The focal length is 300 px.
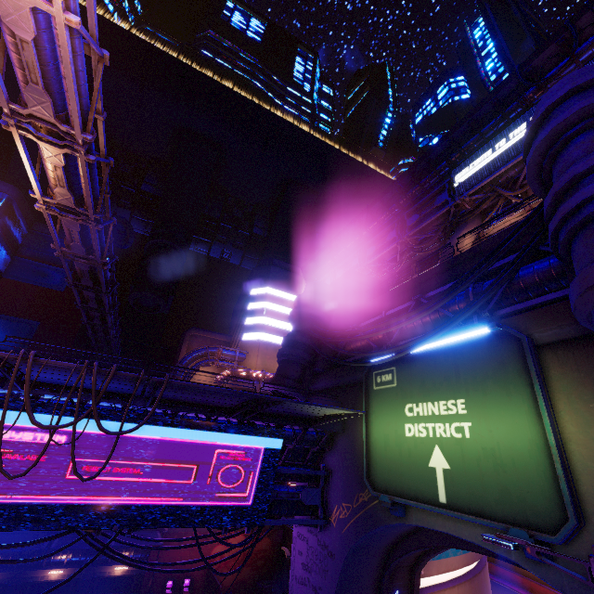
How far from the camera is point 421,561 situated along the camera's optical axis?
15.4 metres

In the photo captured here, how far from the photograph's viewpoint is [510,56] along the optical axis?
67.1 meters

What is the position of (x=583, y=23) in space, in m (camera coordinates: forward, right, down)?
(23.88, 23.02, -21.97)

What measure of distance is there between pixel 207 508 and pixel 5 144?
76220 mm

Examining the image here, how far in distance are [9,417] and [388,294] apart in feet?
65.3

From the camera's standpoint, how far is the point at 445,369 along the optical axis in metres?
11.3

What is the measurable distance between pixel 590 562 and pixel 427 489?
25.4 ft

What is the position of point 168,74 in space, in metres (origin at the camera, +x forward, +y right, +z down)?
(57.97, -25.09, -43.39)

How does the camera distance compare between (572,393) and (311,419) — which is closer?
(572,393)

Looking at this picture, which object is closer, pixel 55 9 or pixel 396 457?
pixel 55 9

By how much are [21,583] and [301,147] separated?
7724cm

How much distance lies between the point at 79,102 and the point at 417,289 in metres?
18.3

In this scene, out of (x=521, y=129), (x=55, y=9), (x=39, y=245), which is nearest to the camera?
(x=55, y=9)

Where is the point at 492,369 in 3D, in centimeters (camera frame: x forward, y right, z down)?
(974, 641, 239)

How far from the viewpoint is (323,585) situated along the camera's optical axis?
14.6 m

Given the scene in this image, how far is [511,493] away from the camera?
27.4ft

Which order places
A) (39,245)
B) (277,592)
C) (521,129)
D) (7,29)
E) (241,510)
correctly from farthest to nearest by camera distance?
(39,245)
(277,592)
(521,129)
(241,510)
(7,29)

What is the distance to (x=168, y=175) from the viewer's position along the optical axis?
63219mm

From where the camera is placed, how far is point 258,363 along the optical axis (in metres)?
41.4

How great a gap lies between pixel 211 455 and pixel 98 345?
111ft

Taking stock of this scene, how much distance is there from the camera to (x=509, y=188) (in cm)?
2927

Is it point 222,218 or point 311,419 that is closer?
point 311,419

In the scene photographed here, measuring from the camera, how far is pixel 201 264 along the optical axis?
75688 mm
